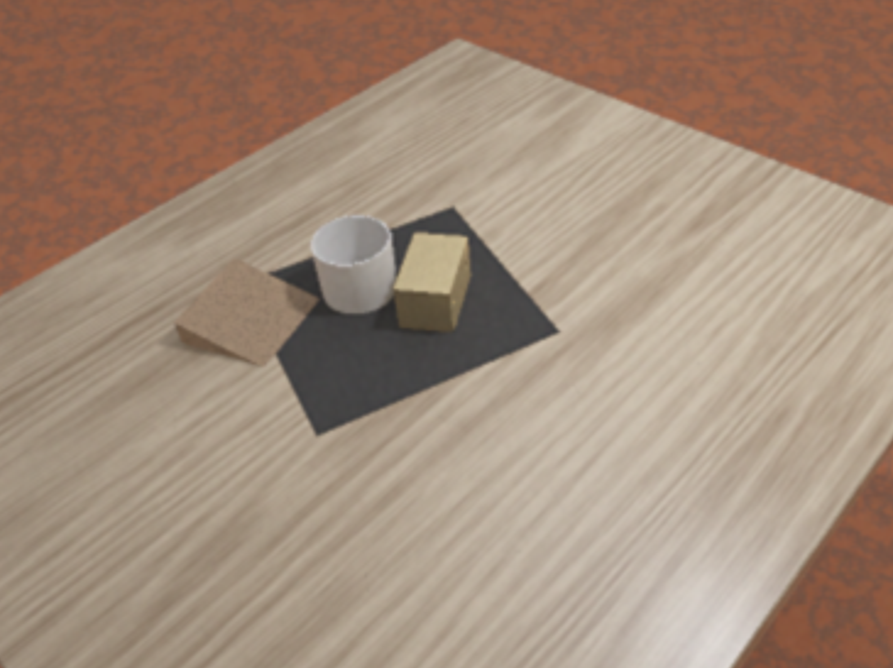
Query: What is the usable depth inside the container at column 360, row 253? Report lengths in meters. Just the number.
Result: 0.067
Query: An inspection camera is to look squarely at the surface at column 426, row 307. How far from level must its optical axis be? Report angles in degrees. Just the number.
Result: 0
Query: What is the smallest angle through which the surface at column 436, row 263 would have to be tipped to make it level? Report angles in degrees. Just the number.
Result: 0
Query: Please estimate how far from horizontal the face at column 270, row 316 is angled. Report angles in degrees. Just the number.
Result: 16
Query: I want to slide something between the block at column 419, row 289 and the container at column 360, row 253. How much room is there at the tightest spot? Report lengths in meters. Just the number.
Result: 0.018
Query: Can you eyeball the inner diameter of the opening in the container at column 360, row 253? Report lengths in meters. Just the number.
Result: 0.081
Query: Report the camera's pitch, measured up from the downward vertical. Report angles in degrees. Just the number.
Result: 45
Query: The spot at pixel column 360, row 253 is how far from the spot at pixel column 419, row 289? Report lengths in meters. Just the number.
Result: 0.137
